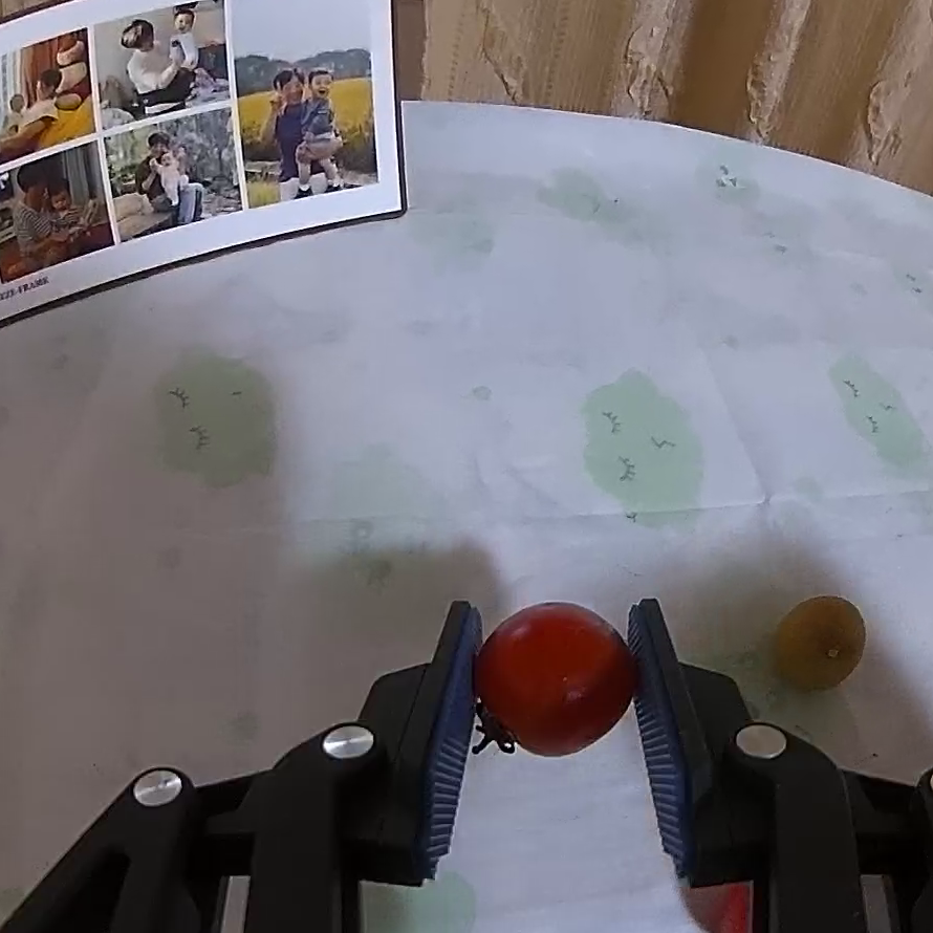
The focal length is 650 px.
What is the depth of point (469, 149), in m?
0.358
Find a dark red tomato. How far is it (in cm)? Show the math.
Position in the image: (558, 673)
Edges: (502, 725), (609, 626)
Size in the image = √((609 - 502)² + (725 - 626)²) = 146 px
Physical size ≈ 2.6 cm
Distance = focal length × physical size / size in the image = 650 × 2.6 / 146 = 11.6 cm
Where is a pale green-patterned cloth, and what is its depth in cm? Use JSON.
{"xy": [161, 517], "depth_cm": 17.5}
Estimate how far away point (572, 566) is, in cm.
19.1
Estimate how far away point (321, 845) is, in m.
0.058
